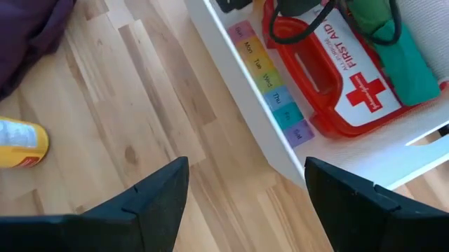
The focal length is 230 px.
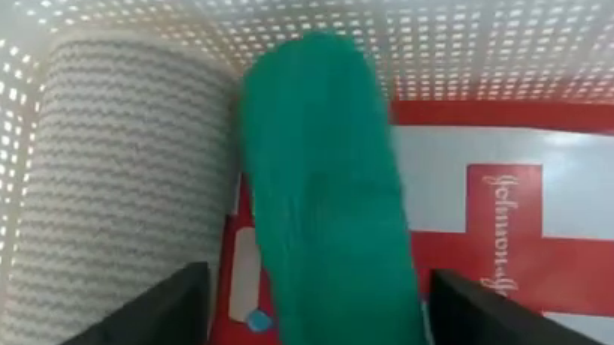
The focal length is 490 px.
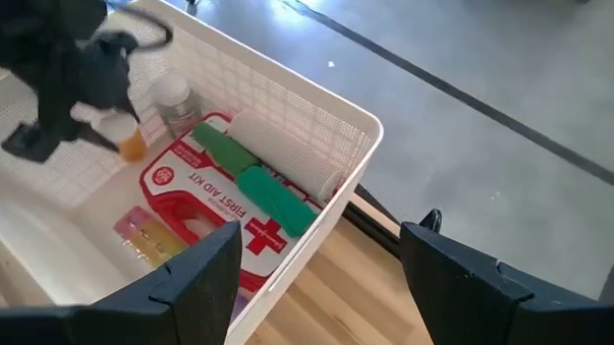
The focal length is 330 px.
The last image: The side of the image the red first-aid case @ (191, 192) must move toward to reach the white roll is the right.
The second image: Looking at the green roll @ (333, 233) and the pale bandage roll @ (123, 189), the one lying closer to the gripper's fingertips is the green roll.
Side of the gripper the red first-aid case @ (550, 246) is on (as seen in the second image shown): right
